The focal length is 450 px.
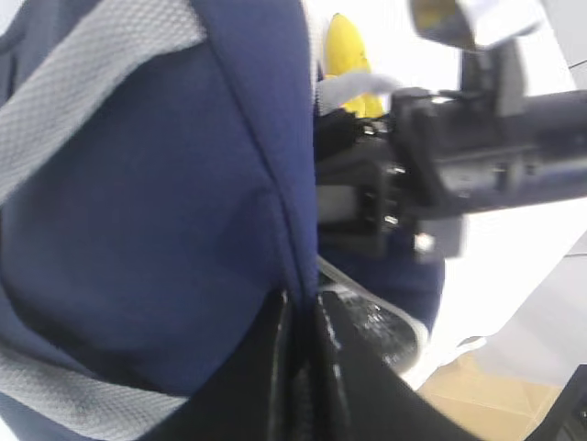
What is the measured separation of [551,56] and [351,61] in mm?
363

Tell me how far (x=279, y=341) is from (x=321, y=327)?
0.011m

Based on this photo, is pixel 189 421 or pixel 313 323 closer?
pixel 189 421

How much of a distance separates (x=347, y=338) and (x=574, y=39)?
76.8cm

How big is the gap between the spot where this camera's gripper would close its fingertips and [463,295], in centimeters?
44.0

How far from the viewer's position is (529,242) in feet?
1.891

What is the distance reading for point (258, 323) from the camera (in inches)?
3.85

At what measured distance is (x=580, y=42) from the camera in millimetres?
687

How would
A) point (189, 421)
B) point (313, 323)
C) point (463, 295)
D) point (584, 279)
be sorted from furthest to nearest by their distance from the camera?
point (584, 279), point (463, 295), point (313, 323), point (189, 421)

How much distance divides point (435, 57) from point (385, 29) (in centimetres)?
7.4

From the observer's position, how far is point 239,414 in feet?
0.216

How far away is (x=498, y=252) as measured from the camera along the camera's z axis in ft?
1.798

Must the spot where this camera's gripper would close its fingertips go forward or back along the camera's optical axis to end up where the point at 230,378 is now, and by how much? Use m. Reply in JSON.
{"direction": "back", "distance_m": 0.044}

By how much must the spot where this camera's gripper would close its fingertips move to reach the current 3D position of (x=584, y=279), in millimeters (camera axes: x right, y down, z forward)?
(527, 103, 706)

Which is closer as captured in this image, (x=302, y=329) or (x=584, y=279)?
(x=302, y=329)

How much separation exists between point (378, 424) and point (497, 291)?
0.533 meters

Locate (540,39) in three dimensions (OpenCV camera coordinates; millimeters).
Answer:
(348, -234, 641)

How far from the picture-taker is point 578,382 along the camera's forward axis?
54.7cm

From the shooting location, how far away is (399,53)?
0.504 m

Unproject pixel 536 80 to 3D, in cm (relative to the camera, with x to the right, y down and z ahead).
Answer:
(33.3, -17.1, 62.5)

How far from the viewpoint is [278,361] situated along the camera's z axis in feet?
0.273

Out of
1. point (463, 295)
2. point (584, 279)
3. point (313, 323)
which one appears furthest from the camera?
point (584, 279)

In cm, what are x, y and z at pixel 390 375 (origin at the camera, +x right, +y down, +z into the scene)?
(1.7, 2.9, 7.9)

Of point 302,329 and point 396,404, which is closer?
point 396,404

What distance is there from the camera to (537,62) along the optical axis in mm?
631

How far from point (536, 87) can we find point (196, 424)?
2.249 feet
